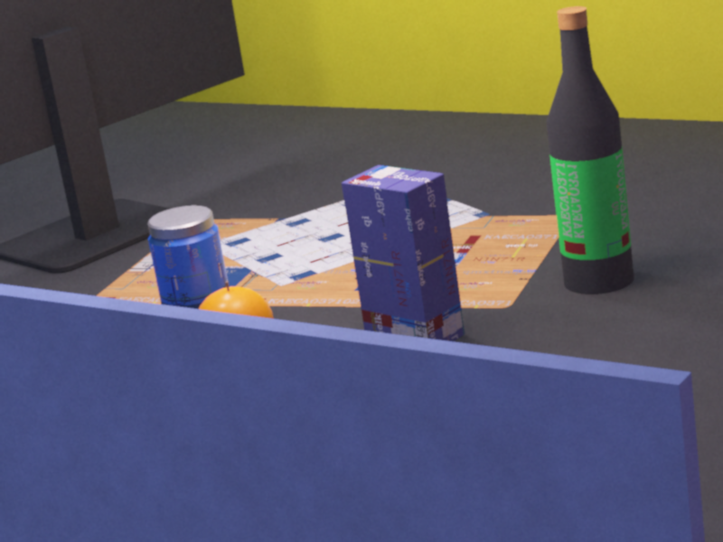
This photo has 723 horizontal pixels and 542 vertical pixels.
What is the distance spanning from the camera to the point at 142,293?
1978 millimetres

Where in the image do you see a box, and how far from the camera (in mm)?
[404,253], 1658 mm

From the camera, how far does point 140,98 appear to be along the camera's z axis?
2.222 metres

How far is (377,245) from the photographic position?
5.513 ft

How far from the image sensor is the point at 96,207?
7.106 ft

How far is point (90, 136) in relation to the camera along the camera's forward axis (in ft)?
7.030

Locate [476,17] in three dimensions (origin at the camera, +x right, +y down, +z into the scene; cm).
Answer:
(16.9, -37.3, 244.1)

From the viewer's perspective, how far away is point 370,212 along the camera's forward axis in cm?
166.9

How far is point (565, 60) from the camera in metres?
1.714

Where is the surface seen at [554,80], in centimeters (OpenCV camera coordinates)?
(28.0, -27.6, 240.8)

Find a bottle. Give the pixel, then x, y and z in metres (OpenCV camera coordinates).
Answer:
(587, 170), at (0.235, -0.105, 1.725)

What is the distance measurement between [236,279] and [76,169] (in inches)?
11.99

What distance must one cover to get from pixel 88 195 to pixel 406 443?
102.2 centimetres

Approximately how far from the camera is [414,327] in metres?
1.687

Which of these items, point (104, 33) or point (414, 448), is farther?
point (104, 33)

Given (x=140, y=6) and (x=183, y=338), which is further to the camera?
(x=140, y=6)

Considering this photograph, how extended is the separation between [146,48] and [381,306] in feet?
2.233

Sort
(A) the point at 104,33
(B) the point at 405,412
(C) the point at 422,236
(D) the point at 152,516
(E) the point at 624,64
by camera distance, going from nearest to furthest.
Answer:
(B) the point at 405,412, (D) the point at 152,516, (C) the point at 422,236, (A) the point at 104,33, (E) the point at 624,64

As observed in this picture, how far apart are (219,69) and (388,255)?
72.3 centimetres
